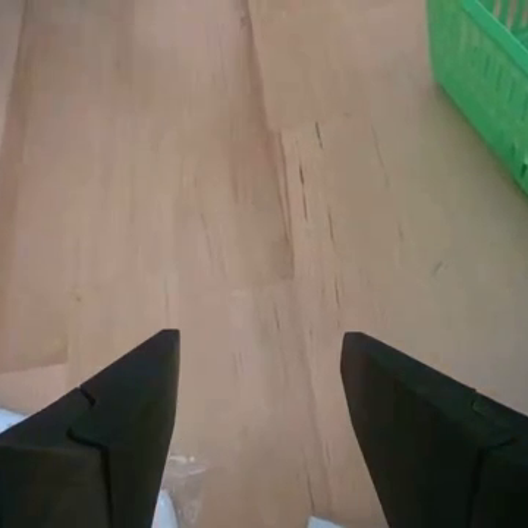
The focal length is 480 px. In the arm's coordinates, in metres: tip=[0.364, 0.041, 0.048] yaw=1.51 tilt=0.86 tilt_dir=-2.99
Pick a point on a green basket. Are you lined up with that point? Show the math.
Green basket: at (524, 52)
Spot straight below the gripper: (297, 400)
Error right in the picture ~ 0.074 m
Error up in the picture ~ 0.081 m
Picture right, in the arm's axes = (cos(yaw), sin(yaw)) = (cos(1.51), sin(1.51)) = (0.061, 0.998)
Picture up, in the arm's axes = (-sin(yaw), cos(yaw)) = (-0.998, 0.061)
Move = error right * picture right + error up * picture up = 0.074 * (0.061, 0.998) + 0.081 * (-0.998, 0.061) = (-0.076, 0.079) m
Goal = tip + move = (0.364, 0.041) + (-0.076, 0.079) = (0.288, 0.120) m
Distance to move = sqrt((-0.076)**2 + 0.079**2) = 0.110 m
Lined up (within 0.02 m)? 0.110 >= 0.02, so no
